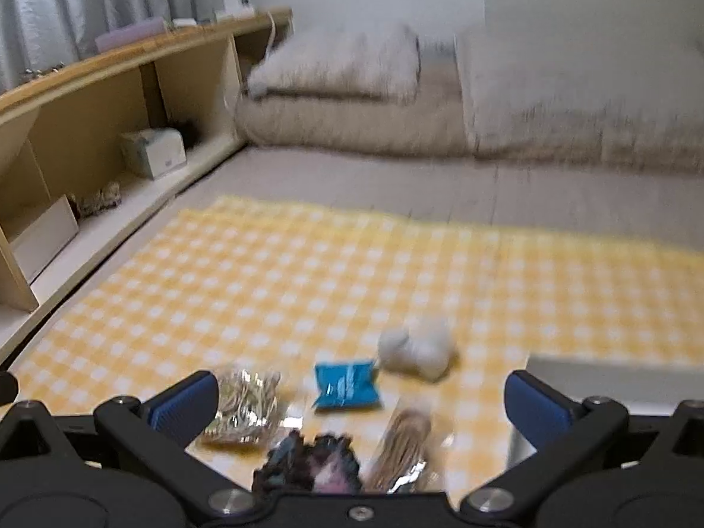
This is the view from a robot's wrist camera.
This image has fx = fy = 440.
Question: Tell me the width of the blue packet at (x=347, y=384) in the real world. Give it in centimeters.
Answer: Approx. 5.2 cm

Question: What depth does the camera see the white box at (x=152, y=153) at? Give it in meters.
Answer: Approx. 0.795 m

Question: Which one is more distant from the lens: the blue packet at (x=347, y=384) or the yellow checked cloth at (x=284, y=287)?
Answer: The yellow checked cloth

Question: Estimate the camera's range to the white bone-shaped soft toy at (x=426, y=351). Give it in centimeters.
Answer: Approx. 41.1 cm

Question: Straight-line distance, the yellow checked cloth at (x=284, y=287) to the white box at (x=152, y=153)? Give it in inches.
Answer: Approx. 18.8 in

